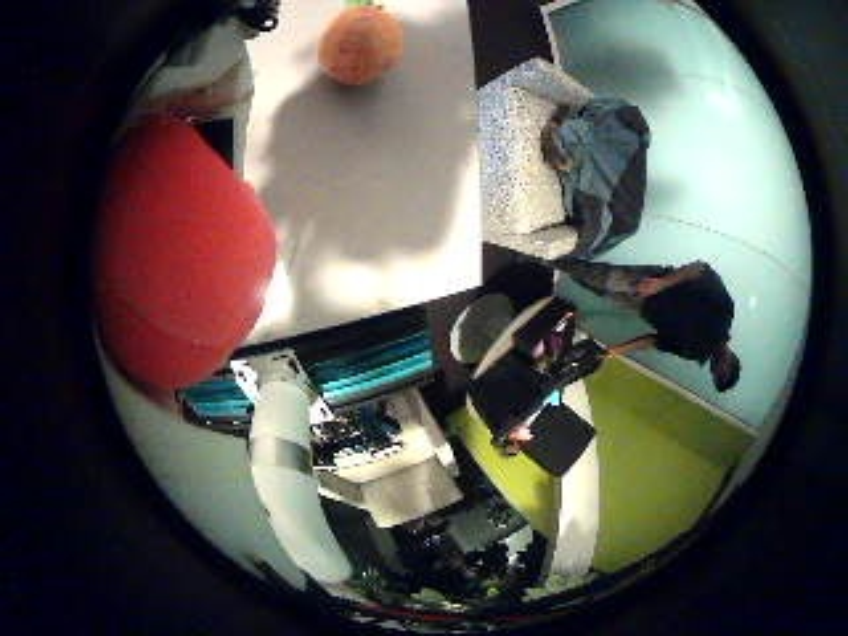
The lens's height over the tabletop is 24.5 cm.
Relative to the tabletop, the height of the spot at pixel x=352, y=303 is 0.0 cm.
